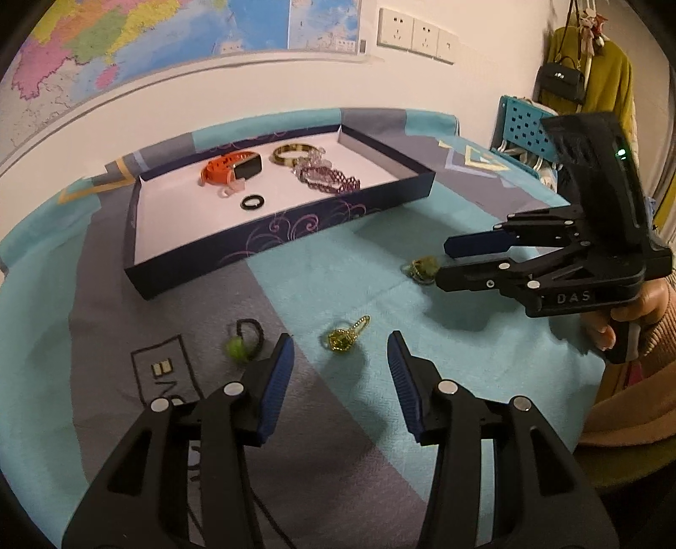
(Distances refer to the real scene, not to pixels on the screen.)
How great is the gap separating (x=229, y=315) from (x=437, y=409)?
13.2cm

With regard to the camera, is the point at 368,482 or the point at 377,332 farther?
the point at 377,332

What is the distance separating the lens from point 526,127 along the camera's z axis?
60.6 centimetres

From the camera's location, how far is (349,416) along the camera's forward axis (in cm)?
11.6

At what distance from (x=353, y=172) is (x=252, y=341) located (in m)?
0.23

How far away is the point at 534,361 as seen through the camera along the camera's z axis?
0.452ft

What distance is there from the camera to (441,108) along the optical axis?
531 millimetres

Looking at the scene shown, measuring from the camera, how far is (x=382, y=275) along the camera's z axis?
0.19 m

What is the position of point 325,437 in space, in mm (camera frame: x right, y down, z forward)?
(-7, 80, 108)

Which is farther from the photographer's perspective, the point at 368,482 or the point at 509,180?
the point at 509,180

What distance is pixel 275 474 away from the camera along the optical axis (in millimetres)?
91

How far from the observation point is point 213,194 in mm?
244

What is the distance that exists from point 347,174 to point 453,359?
235 millimetres

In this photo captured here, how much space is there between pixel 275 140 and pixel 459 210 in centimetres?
25.1

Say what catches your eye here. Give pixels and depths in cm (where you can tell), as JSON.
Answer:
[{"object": "blue pegboard rack", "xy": [524, 126], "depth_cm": 61.1}, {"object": "green pompom", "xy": [245, 340]}, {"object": "gold-green ring", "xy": [344, 338]}, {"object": "purple beaded bracelet", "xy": [330, 178]}, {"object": "black ring", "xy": [252, 202]}, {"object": "dark blue tray", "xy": [295, 230], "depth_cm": 19.8}]

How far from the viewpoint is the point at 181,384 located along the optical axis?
11.6cm

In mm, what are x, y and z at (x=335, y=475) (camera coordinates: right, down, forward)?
(-2, 95, 94)

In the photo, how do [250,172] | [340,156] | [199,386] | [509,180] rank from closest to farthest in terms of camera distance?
[199,386], [250,172], [340,156], [509,180]
